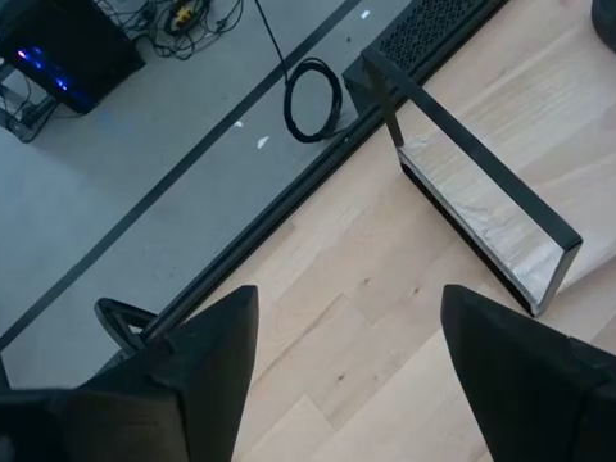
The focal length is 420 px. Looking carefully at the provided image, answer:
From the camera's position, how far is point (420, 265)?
0.41m

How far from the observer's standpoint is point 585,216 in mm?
340

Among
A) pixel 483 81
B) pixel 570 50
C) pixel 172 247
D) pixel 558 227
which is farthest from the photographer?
pixel 172 247

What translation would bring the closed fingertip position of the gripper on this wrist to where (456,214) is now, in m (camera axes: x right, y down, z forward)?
(0.125, -0.035, 0.274)

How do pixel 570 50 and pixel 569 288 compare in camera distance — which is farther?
pixel 570 50

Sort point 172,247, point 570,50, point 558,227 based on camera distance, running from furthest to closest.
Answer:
point 172,247 > point 570,50 > point 558,227

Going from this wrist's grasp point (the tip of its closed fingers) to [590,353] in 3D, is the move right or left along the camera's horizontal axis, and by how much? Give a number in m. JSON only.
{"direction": "right", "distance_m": 0.035}

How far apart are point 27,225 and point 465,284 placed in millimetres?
2273

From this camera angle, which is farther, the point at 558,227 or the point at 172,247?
the point at 172,247

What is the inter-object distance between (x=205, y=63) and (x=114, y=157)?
63.0 centimetres

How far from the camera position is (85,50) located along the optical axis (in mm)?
2060

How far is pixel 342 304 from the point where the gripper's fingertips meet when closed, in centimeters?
32.4

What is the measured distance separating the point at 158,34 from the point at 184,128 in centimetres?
74.6

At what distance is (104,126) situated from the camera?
2138 mm

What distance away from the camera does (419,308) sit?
398 millimetres

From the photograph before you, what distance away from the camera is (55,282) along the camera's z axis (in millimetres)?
1829

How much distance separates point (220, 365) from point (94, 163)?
2.26 meters

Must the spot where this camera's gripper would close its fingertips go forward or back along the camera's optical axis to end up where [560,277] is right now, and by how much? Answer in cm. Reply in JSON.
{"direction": "forward", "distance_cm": 16.0}

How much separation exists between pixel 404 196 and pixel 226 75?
67.14 inches

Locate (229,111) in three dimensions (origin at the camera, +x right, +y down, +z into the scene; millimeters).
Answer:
(-346, -526, 1833)

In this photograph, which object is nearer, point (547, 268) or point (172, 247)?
point (547, 268)

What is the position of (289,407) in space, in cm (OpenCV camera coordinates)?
(-1.8, 17.5, 40.9)

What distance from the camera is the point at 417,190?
1.460ft

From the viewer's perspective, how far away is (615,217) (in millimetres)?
333

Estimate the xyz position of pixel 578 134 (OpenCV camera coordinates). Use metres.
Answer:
(0.246, -0.088, 0.370)

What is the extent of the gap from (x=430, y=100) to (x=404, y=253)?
18.4cm

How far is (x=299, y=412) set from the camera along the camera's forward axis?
15.85 inches
